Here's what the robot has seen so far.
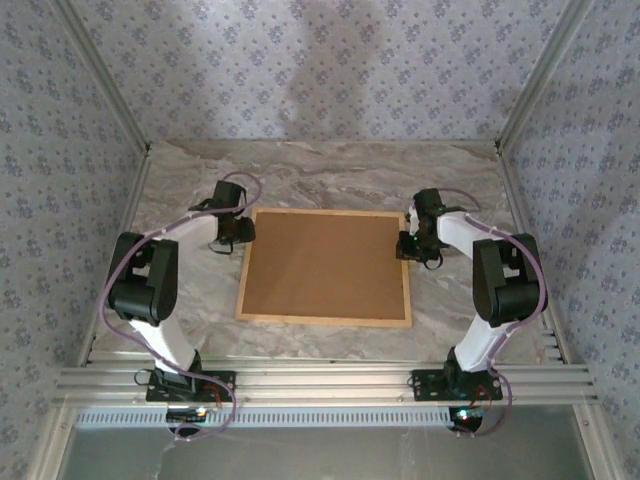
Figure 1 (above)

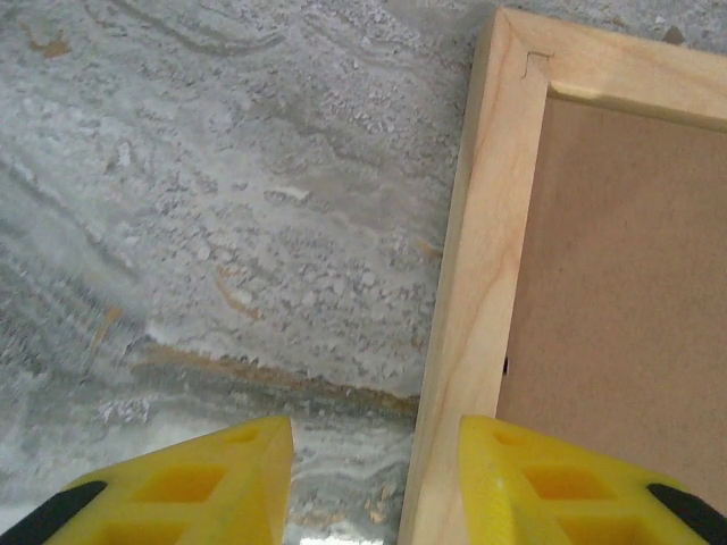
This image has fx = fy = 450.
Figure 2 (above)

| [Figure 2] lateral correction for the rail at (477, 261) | right |
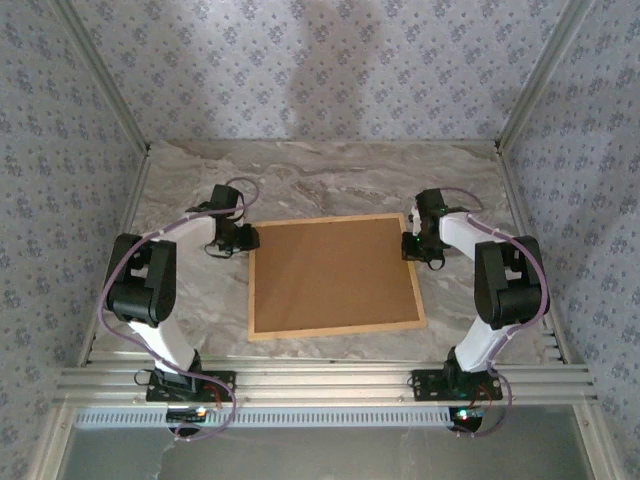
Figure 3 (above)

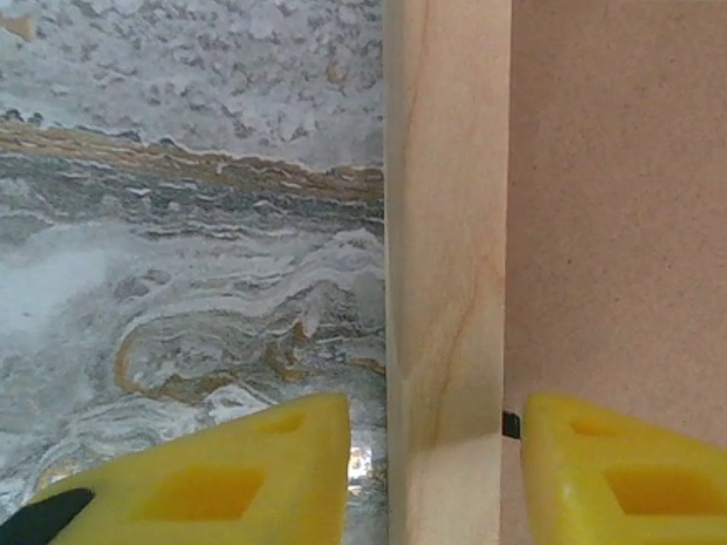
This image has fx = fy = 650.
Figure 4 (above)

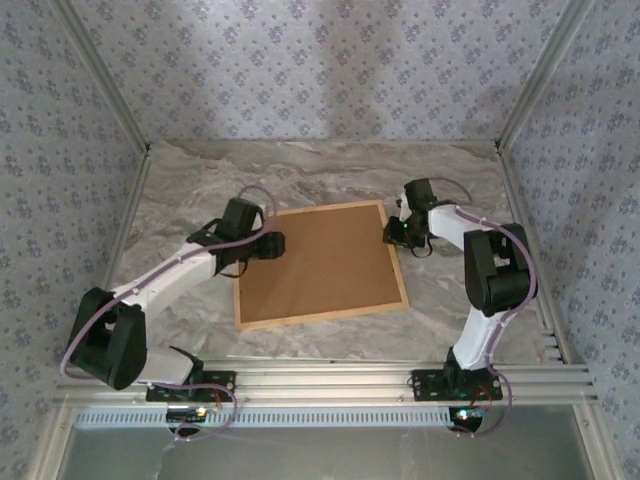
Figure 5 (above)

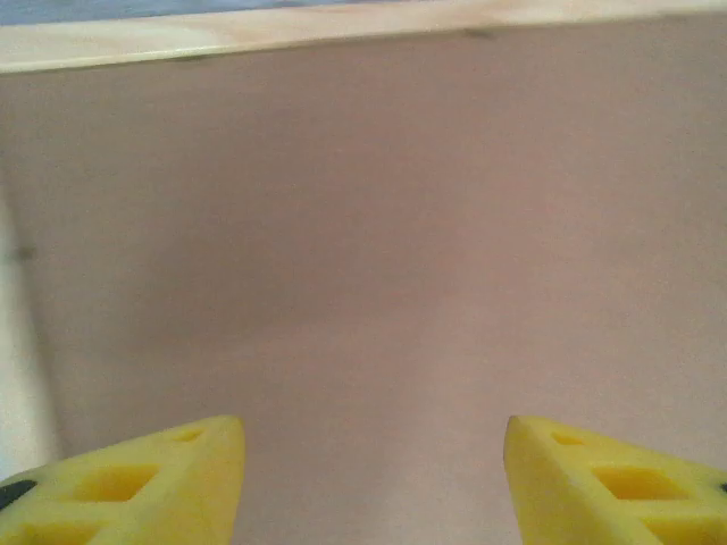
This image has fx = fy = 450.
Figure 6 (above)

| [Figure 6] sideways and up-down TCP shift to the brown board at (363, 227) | 0.5 centimetres to the left / 0.4 centimetres up |
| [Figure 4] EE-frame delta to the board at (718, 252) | 4.9 centimetres to the right / 1.2 centimetres up / 2.9 centimetres forward |
